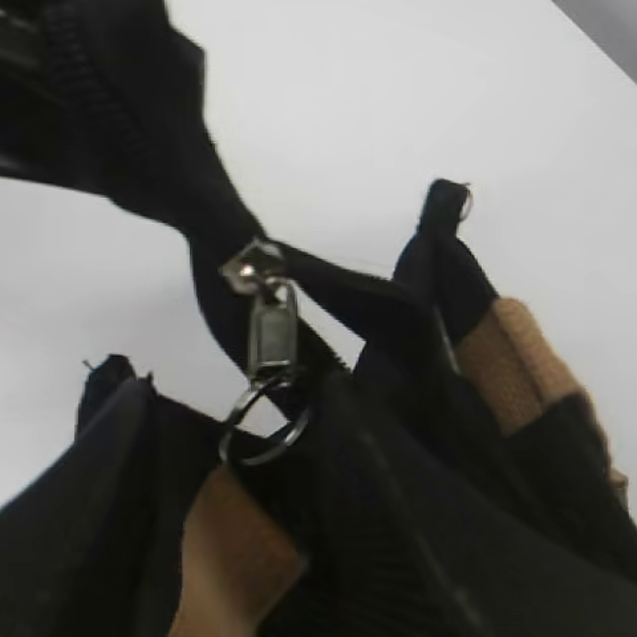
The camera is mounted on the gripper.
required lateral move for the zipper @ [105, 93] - left
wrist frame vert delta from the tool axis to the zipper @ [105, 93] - 61 mm up
